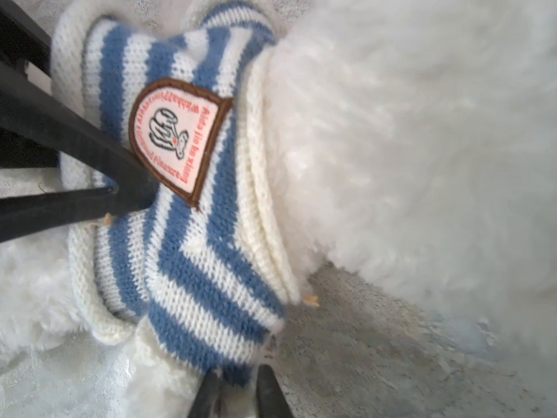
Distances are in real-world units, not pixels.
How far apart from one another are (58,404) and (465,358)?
0.695ft

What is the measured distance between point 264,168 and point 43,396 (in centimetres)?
18.9

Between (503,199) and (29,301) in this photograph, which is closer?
(503,199)

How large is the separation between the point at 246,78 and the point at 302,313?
0.351 feet

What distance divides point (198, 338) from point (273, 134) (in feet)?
0.204

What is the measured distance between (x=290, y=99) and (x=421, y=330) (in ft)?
0.376

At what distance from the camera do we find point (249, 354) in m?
0.089

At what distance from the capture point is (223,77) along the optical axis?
0.288 ft

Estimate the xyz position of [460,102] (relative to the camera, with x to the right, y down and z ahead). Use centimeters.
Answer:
(3.8, -2.1, 6.9)

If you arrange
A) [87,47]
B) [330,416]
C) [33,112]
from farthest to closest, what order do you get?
1. [330,416]
2. [87,47]
3. [33,112]

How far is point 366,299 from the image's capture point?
0.147 metres

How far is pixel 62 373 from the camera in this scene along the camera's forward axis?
0.151m

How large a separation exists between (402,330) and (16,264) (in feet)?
0.554

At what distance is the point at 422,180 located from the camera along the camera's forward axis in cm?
7.4

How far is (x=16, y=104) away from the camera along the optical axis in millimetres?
66

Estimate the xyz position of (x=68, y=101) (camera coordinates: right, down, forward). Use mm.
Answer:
(-72, -35, 90)

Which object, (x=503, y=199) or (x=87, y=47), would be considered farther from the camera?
(x=87, y=47)

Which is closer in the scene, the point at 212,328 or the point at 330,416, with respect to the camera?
the point at 212,328

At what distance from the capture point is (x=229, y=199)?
3.38 inches

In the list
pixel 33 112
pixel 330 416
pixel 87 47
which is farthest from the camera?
pixel 330 416

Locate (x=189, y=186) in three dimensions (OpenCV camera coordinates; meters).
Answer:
(-0.029, -0.007, 0.089)

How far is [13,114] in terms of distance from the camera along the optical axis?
0.218 ft

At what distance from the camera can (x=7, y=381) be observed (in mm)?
154
